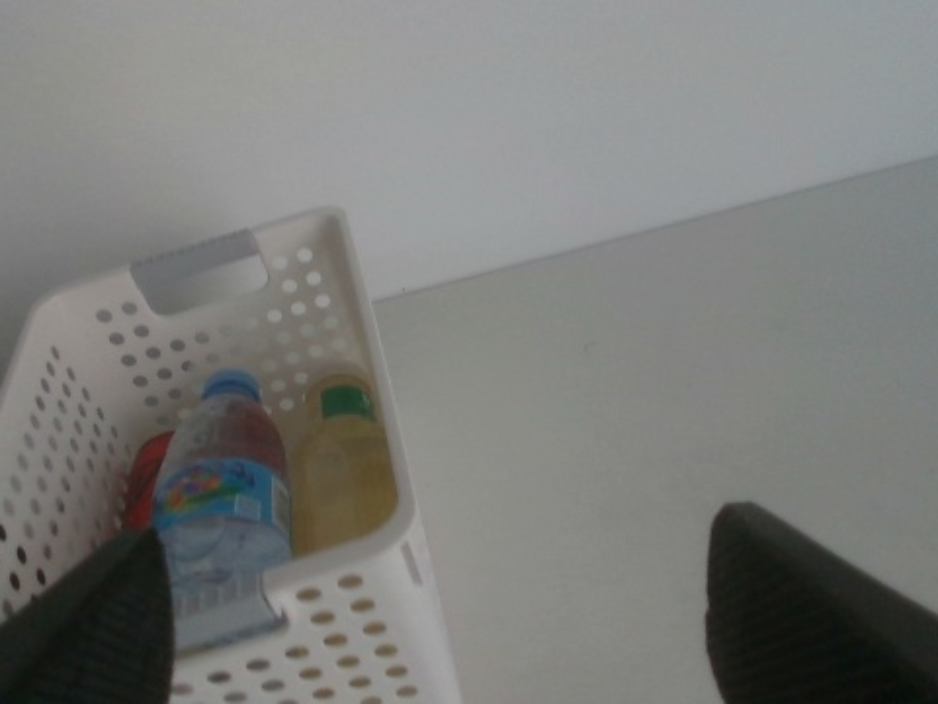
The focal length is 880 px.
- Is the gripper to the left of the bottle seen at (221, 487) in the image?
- no
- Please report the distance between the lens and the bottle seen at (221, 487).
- 15.7 inches
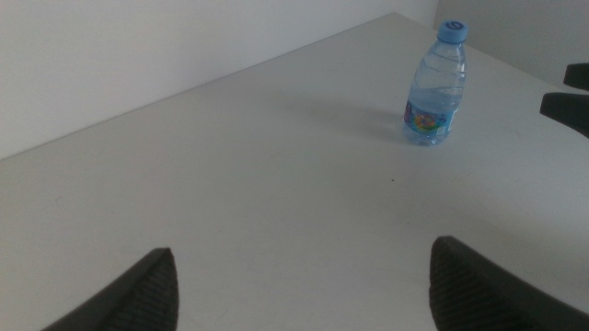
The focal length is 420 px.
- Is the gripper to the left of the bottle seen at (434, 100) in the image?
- yes
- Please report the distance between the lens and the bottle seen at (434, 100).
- 20.5 inches
